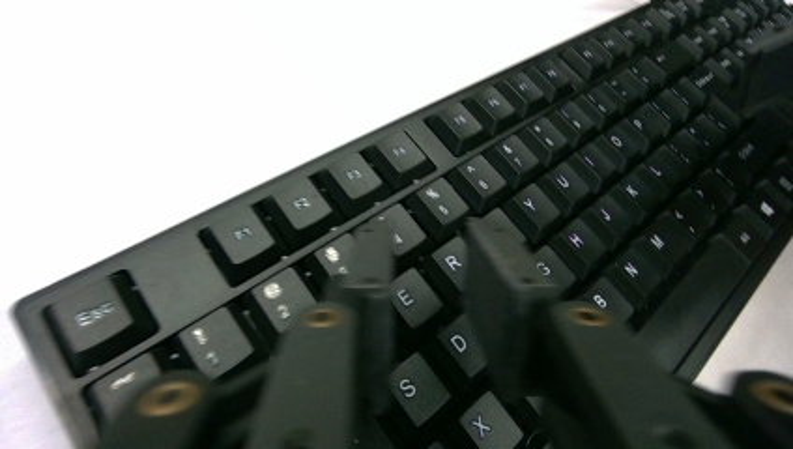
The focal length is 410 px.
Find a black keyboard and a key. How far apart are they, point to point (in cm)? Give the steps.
Black keyboard: pixel (599, 148), depth ≈ 15.9 cm
Key: pixel (214, 341), depth ≈ 9.7 cm
Difference in the image plane ≈ 13.7 cm
Depth difference = 15.9 − 9.7 = 6.2 cm
Total distance = √(difference in the image plane² + depth difference²) = √(13.7² + 6.2²) = 15.0 cm
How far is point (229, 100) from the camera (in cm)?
16.0
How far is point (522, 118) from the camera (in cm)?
16.1
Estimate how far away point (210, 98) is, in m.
0.158
